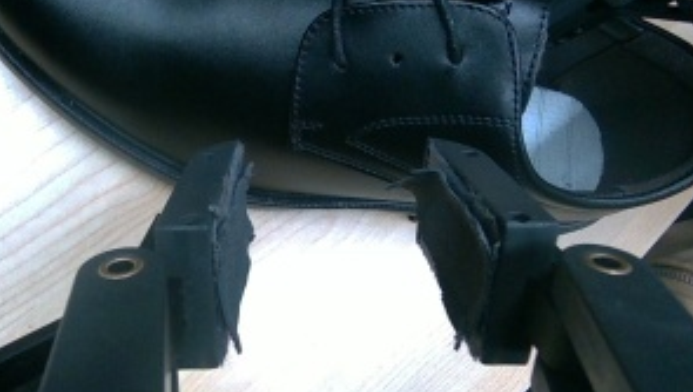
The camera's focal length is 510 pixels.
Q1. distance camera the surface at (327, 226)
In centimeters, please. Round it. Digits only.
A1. 24

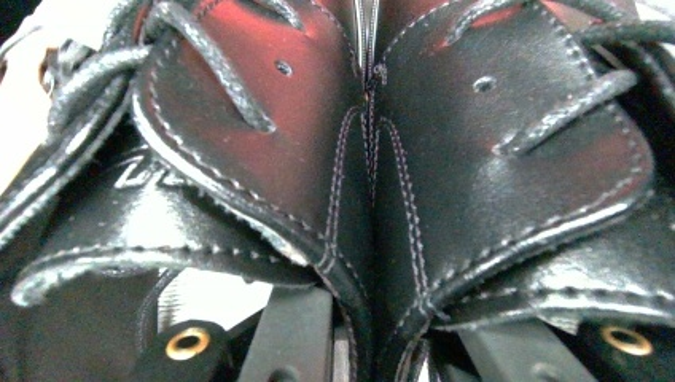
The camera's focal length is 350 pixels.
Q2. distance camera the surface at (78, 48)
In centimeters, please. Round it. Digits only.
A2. 36

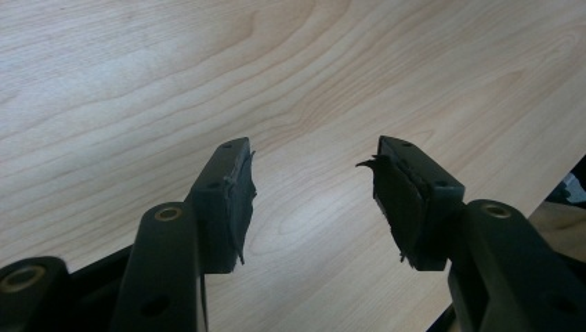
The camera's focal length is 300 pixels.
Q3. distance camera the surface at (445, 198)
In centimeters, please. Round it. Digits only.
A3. 8

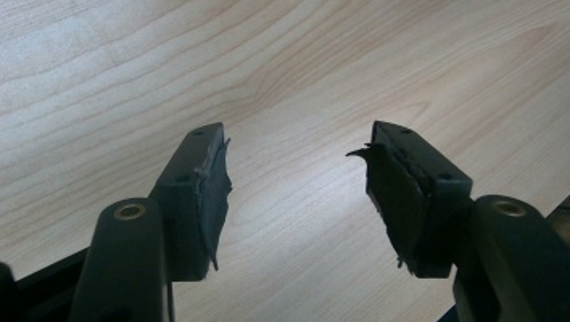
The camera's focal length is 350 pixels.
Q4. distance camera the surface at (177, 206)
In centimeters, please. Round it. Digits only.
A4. 8

